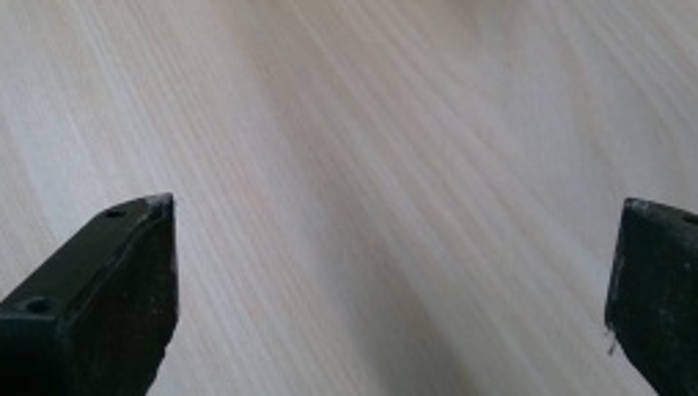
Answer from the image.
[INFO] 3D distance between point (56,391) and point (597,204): 13.7 cm
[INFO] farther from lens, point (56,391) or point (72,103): point (72,103)
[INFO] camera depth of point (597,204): 15.8 cm
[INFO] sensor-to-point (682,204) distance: 15.6 cm
